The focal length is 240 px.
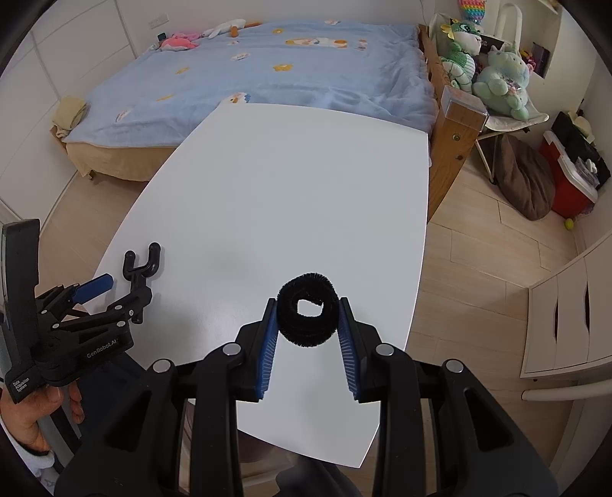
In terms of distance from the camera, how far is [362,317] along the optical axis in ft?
0.569

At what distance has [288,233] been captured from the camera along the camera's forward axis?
0.212m

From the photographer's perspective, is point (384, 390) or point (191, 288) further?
point (191, 288)

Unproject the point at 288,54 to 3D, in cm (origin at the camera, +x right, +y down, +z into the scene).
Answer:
(-6.4, -71.3, 64.8)

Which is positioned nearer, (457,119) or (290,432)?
(290,432)

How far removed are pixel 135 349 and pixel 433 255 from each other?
79.6cm

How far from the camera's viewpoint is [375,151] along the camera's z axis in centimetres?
25.5

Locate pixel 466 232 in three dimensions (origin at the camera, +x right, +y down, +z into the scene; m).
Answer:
(0.598, -0.058, 0.730)

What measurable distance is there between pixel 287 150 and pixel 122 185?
1251 millimetres

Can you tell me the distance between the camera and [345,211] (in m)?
0.219

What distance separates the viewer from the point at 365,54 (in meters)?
0.625

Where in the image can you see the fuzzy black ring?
[306,313]

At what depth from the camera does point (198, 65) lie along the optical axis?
2.318 ft

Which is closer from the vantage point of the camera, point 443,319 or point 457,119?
point 457,119

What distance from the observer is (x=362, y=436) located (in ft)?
0.428

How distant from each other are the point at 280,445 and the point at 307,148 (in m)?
0.299

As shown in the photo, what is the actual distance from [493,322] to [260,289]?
80.0cm

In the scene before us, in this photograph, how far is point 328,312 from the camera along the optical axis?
4.42 inches
